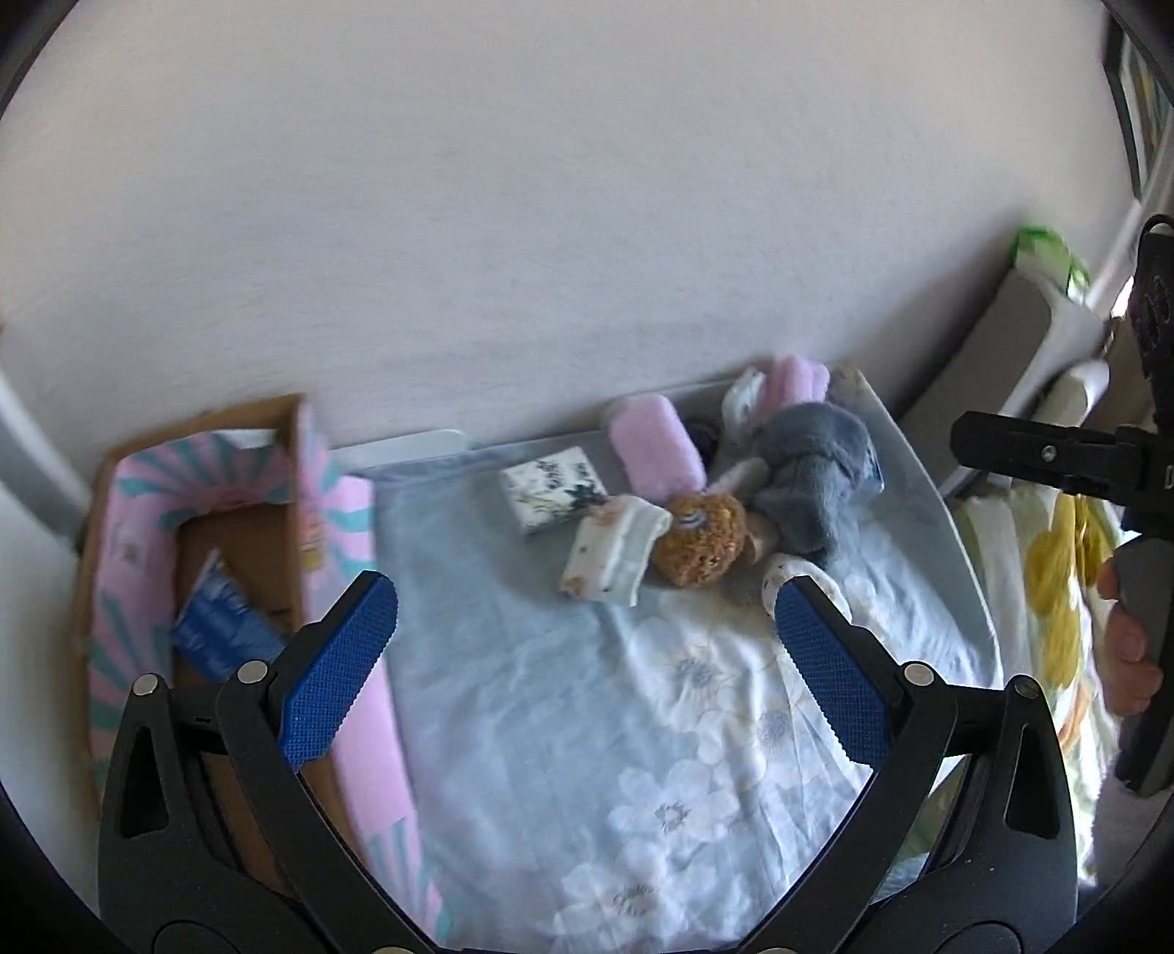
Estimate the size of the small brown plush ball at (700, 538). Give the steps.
True size ≈ 7.0 cm
Opposite edges: (686, 587), (714, 494)
Size in pixels = sqrt((714 - 686)^2 + (587 - 494)^2) = 97 px
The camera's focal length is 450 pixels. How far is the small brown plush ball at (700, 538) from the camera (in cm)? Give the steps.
Depth = focal length * true size / size in pixels = 450 * 7.0 / 97 = 32.5 cm
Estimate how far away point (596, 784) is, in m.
0.236
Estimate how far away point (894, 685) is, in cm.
6.4
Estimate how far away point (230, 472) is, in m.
0.243
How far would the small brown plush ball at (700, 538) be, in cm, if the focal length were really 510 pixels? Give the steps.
Depth = focal length * true size / size in pixels = 510 * 7.0 / 97 = 36.8 cm
